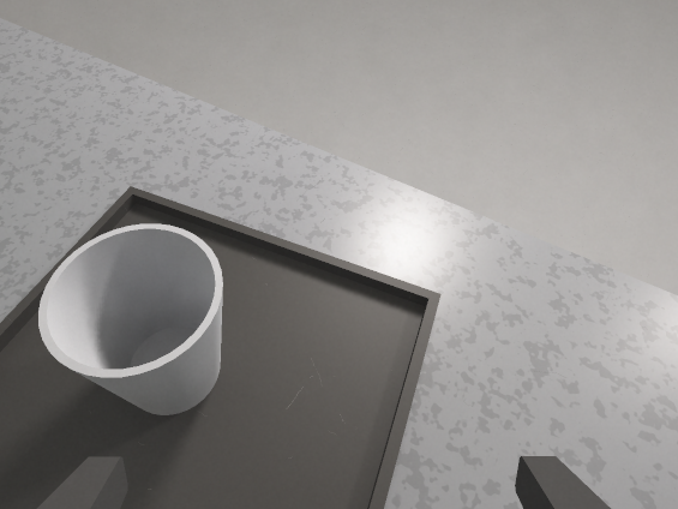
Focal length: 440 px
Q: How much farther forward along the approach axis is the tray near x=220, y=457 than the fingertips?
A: 91mm
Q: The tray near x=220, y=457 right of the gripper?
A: no
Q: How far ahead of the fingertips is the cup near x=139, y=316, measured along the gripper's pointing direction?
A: 129mm
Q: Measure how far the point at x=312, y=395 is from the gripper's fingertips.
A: 138mm
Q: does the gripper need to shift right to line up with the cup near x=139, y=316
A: no
